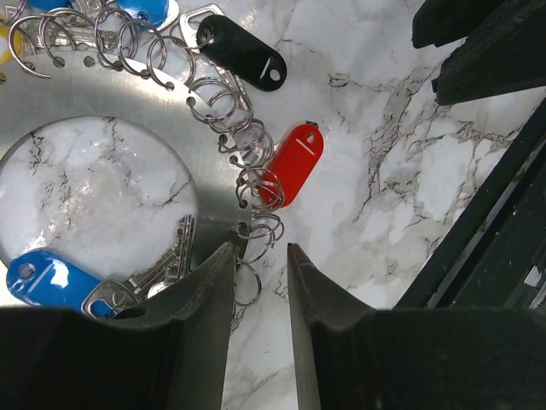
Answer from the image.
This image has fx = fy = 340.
The left/right displacement of the blue key at (40, 278) relative to the tool tip is 9.4 cm left.
Seen from the wrist camera, the yellow tag at (20, 44) is offset from the fingertips by 9.9 cm left.
The off-center distance of the red tag at (296, 158) from the gripper centerline is 1.8 cm right.
